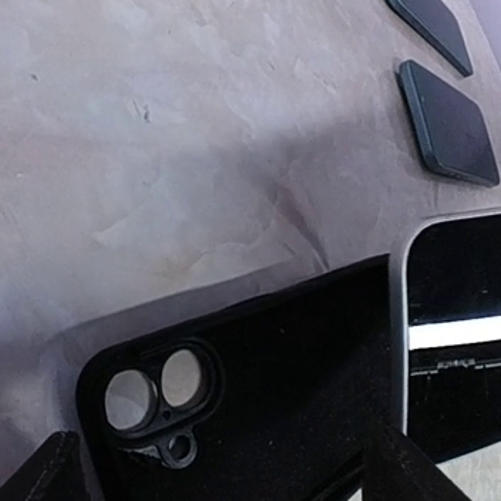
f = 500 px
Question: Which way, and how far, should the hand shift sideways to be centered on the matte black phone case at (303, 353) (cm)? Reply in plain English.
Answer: To line the gripper up with the matte black phone case at (303, 353), it needs to move 2.8 centimetres to the right.

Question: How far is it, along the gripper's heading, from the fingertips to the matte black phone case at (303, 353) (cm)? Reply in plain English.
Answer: Projected onto the approach axis, the distance from the fingertips to the matte black phone case at (303, 353) comes to 6.2 centimetres.

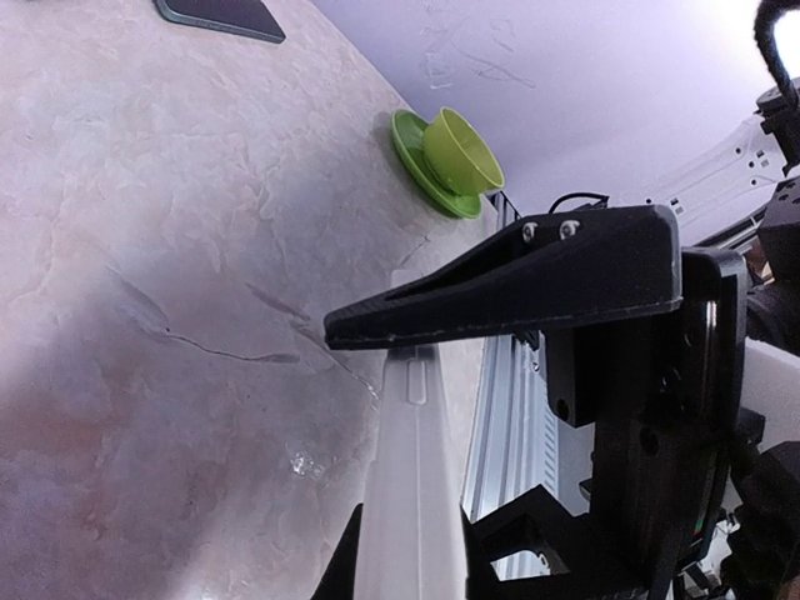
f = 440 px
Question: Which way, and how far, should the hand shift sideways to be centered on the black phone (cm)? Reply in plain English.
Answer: To line the gripper up with the black phone, it needs to move 14.2 centimetres to the left.

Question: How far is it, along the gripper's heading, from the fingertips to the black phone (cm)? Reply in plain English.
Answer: Projected onto the approach axis, the distance from the fingertips to the black phone comes to 34.1 centimetres.

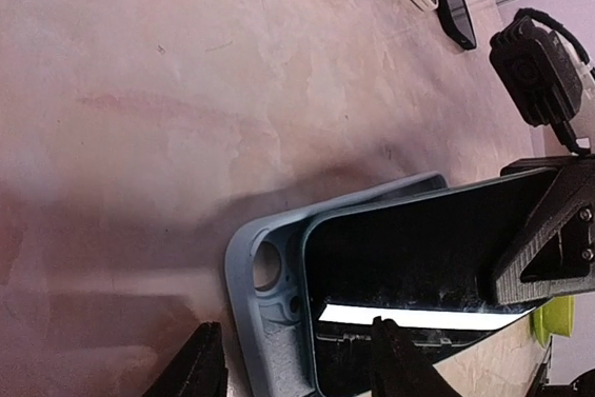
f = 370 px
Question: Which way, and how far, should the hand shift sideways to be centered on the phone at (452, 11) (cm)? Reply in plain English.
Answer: To line the gripper up with the phone at (452, 11), it needs to move 14.8 centimetres to the right.

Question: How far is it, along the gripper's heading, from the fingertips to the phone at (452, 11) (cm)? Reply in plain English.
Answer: Projected onto the approach axis, the distance from the fingertips to the phone at (452, 11) comes to 27.0 centimetres.

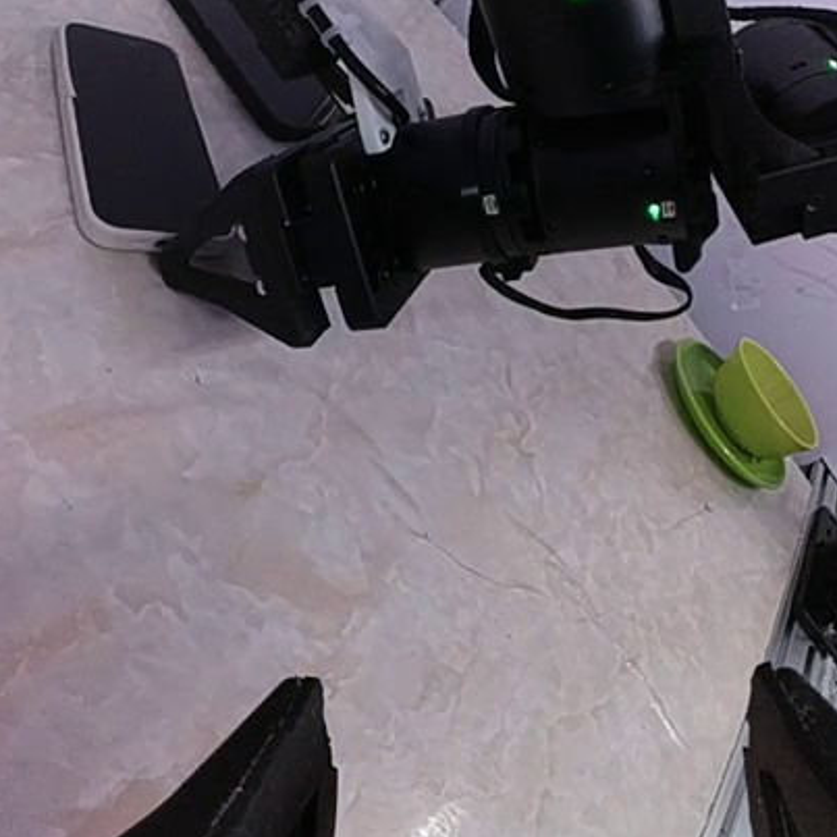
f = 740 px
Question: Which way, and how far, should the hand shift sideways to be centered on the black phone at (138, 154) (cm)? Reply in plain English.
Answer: To line the gripper up with the black phone at (138, 154), it needs to move 17.7 centimetres to the left.

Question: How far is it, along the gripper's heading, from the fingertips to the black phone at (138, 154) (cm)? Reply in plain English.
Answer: Projected onto the approach axis, the distance from the fingertips to the black phone at (138, 154) comes to 23.9 centimetres.

